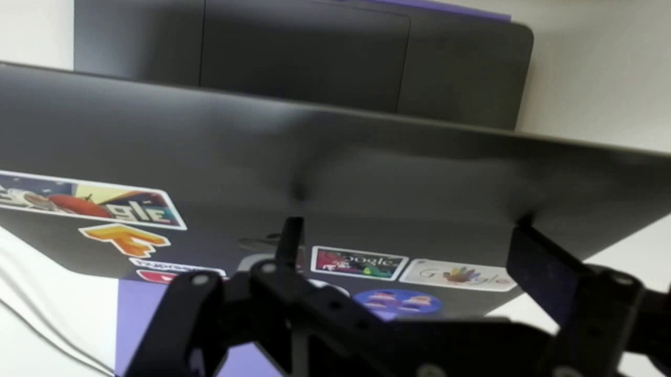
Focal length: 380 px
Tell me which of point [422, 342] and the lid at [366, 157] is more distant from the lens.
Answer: the lid at [366, 157]
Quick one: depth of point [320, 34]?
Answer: 25.4 cm
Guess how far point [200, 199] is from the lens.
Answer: 14.8 cm
